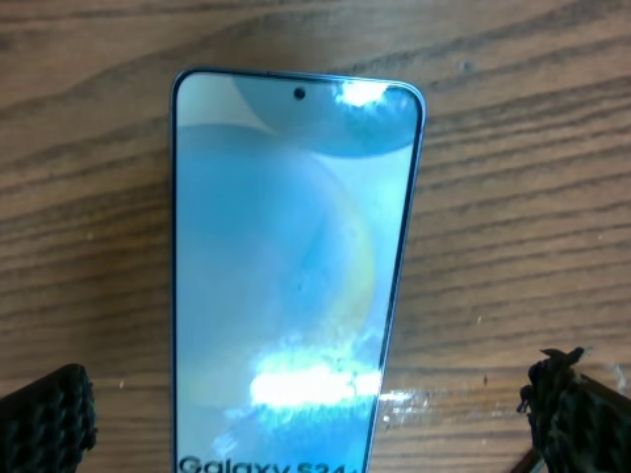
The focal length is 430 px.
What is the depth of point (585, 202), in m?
0.146
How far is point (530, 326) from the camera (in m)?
0.160
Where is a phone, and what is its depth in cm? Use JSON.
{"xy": [296, 143], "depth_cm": 12.9}
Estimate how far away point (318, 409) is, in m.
0.157
